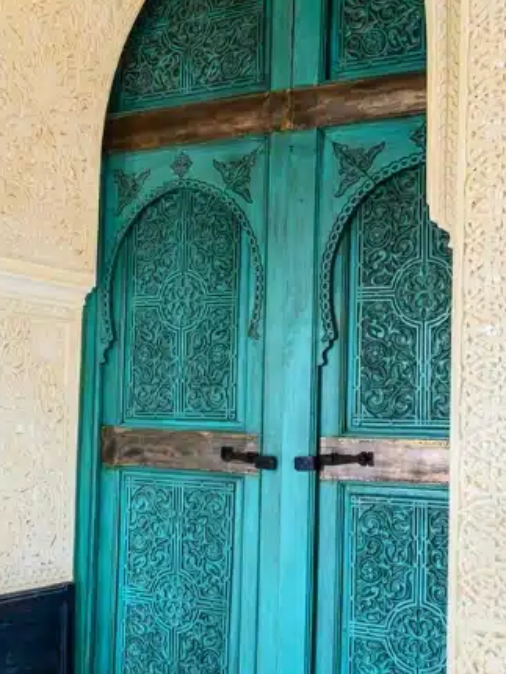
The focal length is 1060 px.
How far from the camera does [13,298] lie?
323cm

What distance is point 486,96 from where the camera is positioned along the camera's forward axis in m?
2.13

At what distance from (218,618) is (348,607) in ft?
1.49

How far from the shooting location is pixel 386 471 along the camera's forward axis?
283 centimetres

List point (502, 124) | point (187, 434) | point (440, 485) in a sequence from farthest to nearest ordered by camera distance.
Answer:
point (187, 434), point (440, 485), point (502, 124)

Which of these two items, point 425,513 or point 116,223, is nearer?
point 425,513

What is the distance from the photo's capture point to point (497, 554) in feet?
6.80

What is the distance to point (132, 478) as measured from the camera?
337cm

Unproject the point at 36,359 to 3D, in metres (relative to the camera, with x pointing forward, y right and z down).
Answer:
(3.30, -0.66, 0.07)

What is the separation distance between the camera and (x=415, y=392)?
279 cm

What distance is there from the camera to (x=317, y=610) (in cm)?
294

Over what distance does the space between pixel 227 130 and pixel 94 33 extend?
535 mm

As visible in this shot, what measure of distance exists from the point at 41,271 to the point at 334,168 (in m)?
0.94

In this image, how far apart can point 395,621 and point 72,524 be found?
1.13 m

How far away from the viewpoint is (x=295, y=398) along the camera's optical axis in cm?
298

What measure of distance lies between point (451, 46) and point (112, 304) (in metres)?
1.60

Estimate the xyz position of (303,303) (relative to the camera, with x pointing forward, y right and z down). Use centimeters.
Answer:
(299, 14, -10)

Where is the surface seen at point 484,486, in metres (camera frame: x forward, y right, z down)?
(2.09, 0.46, 0.30)

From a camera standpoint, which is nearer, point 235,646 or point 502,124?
point 502,124

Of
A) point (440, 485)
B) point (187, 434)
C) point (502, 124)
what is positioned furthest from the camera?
point (187, 434)

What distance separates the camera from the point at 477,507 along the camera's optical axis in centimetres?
210

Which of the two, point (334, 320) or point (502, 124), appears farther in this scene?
point (334, 320)

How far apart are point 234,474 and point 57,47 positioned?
1.38 metres
